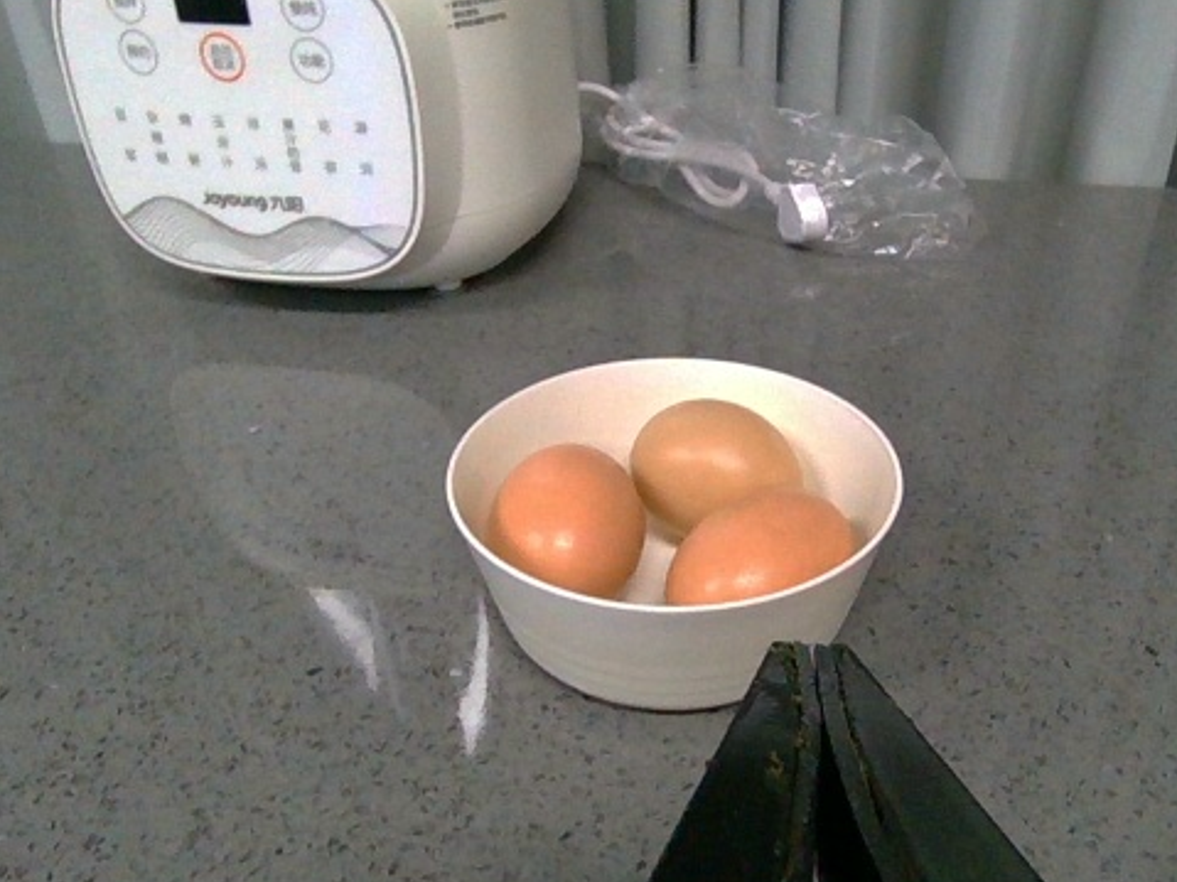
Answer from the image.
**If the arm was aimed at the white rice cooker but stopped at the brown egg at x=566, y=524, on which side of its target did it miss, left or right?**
right

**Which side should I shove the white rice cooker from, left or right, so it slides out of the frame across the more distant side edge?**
left

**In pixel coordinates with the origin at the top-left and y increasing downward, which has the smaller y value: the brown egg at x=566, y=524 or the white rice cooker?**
the white rice cooker

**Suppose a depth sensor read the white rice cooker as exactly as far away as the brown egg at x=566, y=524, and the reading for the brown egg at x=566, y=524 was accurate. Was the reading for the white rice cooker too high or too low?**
too low

